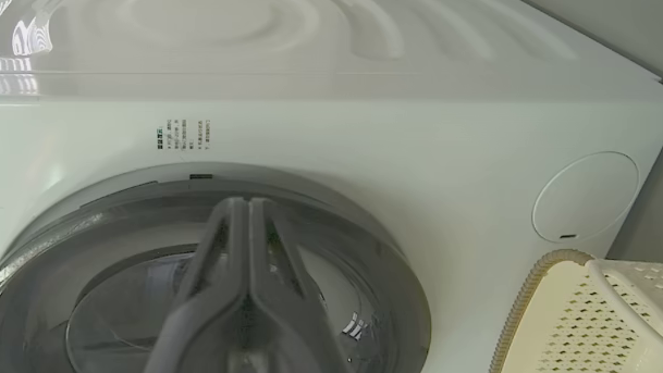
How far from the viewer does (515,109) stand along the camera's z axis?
46.3cm

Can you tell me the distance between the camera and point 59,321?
1.596 ft

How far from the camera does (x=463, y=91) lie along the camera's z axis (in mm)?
462

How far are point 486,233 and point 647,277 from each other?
130 mm

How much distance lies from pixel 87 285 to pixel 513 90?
412 millimetres

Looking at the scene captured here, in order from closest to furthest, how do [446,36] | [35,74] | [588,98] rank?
[35,74] → [588,98] → [446,36]

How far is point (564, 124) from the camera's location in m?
0.48

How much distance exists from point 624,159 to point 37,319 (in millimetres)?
551

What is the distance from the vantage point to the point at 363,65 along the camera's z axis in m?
0.48

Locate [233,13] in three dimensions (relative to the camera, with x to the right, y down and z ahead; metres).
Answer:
(-0.107, -0.192, 0.569)

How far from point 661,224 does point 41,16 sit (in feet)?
2.13

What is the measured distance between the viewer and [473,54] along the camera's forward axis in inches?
20.77

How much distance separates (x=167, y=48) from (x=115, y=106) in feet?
0.35

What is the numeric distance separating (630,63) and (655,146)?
3.39 inches

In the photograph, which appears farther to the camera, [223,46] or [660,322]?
[223,46]

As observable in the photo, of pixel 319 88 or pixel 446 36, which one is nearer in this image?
pixel 319 88

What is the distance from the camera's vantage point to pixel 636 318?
1.370 feet

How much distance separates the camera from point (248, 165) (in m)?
0.45

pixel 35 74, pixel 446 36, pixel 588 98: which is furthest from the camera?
pixel 446 36

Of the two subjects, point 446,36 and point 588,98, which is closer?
point 588,98

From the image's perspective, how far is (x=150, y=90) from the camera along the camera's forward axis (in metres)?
0.41

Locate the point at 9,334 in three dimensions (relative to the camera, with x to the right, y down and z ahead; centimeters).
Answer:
(-29.0, 13.7, 45.2)

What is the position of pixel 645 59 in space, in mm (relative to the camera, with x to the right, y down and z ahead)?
(301, -125, 560)
